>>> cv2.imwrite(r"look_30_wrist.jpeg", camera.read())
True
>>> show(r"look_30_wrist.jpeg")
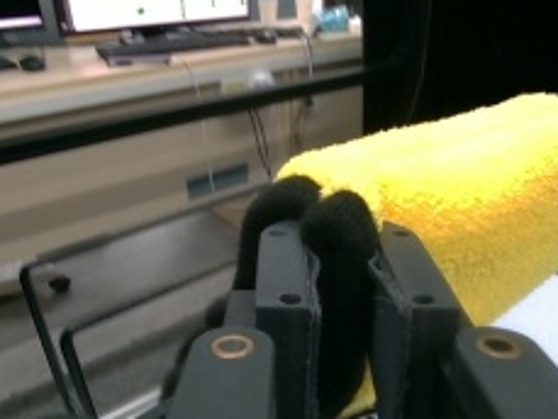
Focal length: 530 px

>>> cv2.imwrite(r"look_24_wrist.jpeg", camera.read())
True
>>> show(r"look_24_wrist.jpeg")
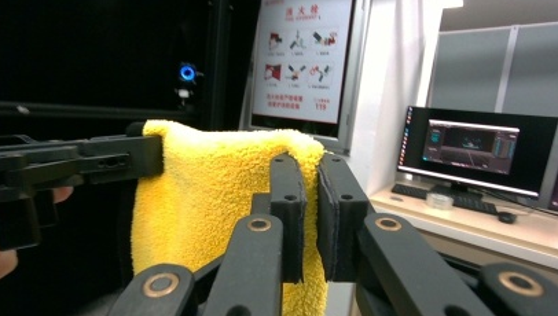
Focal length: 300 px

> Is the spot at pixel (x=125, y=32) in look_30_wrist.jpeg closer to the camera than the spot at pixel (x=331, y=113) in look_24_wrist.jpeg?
No.
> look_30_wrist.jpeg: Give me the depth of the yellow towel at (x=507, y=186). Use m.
0.124
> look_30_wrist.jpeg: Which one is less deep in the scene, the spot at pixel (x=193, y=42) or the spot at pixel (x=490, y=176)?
spot at pixel (x=490, y=176)
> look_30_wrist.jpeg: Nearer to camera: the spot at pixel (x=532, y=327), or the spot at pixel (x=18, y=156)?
spot at pixel (x=532, y=327)
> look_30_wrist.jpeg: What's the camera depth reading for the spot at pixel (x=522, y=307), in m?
0.600
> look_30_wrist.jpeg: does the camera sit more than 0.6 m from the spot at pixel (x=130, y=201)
Yes.
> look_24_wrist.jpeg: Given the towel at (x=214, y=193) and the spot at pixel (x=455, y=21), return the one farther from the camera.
spot at pixel (x=455, y=21)
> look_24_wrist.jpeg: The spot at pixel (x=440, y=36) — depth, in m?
1.641
